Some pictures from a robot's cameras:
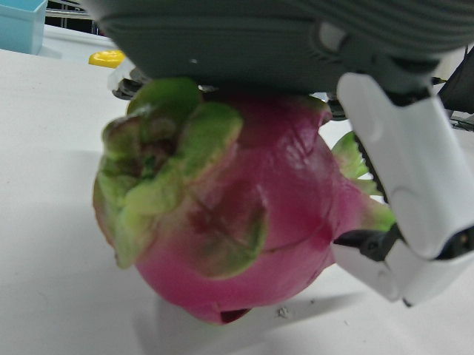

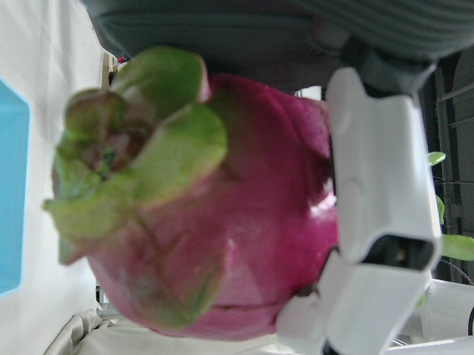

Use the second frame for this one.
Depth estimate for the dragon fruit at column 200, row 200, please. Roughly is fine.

roughly 85 mm

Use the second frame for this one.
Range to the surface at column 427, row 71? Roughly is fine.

roughly 74 mm

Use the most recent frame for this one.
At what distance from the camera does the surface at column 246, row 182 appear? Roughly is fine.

roughly 85 mm

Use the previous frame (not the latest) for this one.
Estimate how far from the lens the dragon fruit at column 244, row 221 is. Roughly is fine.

roughly 109 mm

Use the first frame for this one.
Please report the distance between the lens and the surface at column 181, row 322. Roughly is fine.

roughly 162 mm

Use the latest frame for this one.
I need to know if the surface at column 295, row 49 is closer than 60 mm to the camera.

no

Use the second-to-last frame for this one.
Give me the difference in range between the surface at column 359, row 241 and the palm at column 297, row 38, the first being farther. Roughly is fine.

roughly 34 mm

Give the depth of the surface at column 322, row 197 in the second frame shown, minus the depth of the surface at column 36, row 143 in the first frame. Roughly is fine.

-169 mm

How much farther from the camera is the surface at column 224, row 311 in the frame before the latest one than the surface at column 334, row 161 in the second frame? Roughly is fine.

63 mm

